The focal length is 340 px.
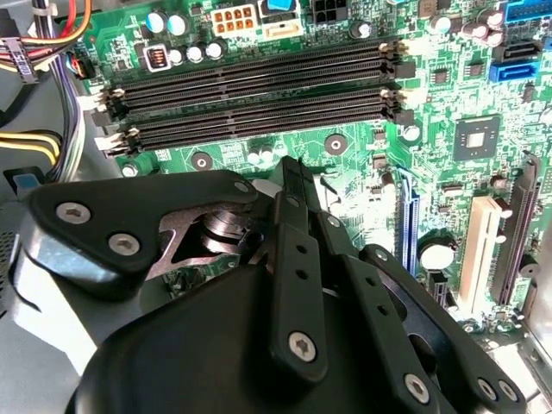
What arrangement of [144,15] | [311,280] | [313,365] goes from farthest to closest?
[144,15] > [311,280] > [313,365]

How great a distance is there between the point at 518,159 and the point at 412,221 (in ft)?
0.201

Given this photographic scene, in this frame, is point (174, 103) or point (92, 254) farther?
point (174, 103)

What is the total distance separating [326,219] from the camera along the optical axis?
128 millimetres

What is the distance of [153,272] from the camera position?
0.091 meters

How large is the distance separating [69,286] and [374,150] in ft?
0.498

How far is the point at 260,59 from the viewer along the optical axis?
0.511 ft

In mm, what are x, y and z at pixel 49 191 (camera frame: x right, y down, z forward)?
(-48, -3, 72)

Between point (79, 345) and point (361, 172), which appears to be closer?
point (79, 345)

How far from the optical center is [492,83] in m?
0.157

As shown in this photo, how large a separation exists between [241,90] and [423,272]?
6.24 inches

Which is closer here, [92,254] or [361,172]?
[92,254]

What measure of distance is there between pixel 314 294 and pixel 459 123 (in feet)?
0.440

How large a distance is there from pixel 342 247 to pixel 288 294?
0.046m

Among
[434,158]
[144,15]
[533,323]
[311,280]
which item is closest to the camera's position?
[311,280]

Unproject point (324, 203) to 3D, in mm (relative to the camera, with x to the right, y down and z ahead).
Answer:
(28, -1, 194)

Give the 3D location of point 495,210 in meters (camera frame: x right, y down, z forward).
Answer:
(0.114, 0.003, 0.176)

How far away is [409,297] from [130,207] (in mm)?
85

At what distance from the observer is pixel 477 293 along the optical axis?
20.5cm

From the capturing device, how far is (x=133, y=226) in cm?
7.7

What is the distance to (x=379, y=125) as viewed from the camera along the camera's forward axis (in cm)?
17.1

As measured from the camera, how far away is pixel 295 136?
0.177 metres

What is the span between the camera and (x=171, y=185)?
0.097 m
